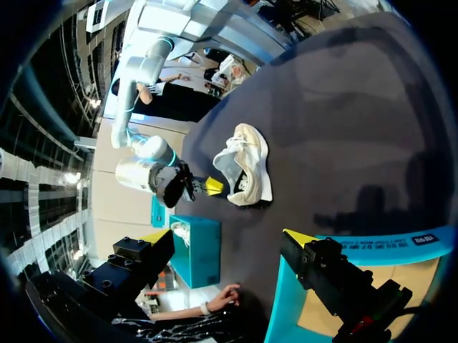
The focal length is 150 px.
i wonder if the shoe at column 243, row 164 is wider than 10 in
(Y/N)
N

